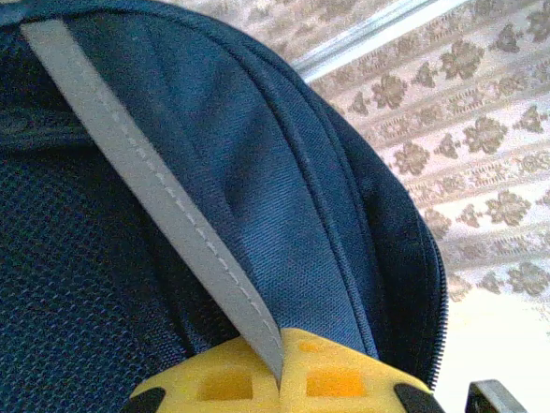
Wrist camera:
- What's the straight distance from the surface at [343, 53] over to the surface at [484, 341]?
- 65.5 cm
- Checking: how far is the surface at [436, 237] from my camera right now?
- 74.6 cm
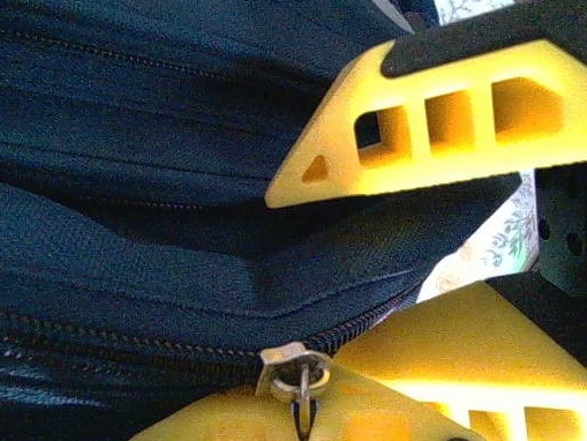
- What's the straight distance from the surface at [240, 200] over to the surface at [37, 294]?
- 4.9 cm
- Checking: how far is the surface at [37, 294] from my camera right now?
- 7.3 cm
